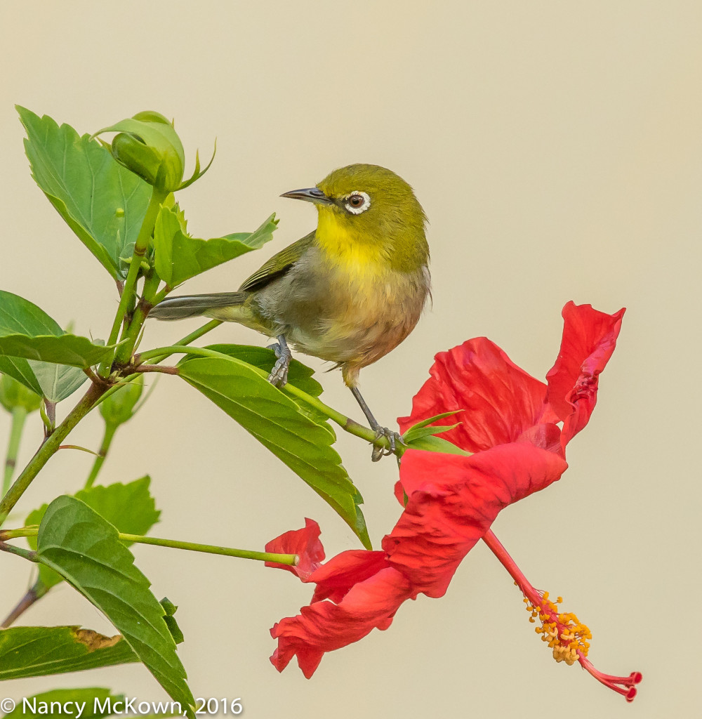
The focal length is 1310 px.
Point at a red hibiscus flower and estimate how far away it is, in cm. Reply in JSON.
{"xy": [458, 495], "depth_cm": 30.0}
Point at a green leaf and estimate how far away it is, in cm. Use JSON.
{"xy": [279, 430], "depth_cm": 31.3}
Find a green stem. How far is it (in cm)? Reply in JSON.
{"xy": [286, 390], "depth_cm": 34.2}
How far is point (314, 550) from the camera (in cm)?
33.7
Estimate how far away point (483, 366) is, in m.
0.360
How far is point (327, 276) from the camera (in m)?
0.489
